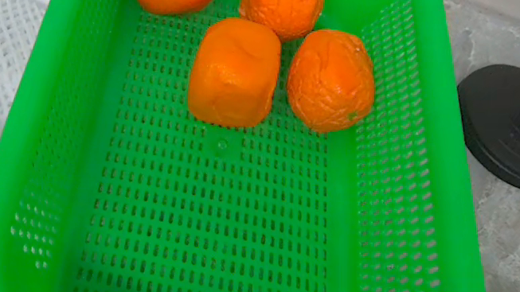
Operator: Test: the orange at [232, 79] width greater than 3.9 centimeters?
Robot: Yep
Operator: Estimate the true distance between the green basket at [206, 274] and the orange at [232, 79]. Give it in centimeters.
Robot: 12.6 centimeters
